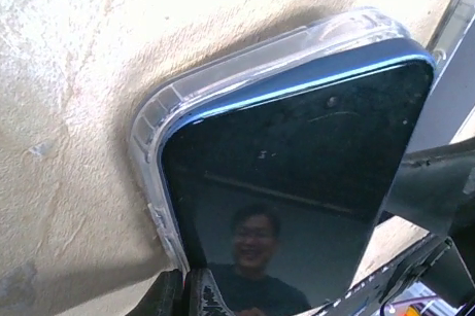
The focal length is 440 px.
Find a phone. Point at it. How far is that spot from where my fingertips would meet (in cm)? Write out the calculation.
Where the fingertips would meet: pixel (187, 277), depth ≈ 14.8 cm
Phone: pixel (269, 156), depth ≈ 11.2 cm
Forward = object depth - fingertip depth = 11.2 - 14.8 = -3.6 cm
Right of the fingertips ≈ 2.3 cm
Down from the fingertips ≈ -3.7 cm
Distance = sqrt(forward^2 + right^2 + down^2) = sqrt((-3.6)^2 + 2.3^2 + (-3.7)^2) = 5.7 cm
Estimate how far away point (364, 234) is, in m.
0.158
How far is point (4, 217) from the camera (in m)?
0.094
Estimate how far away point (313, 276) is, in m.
0.166
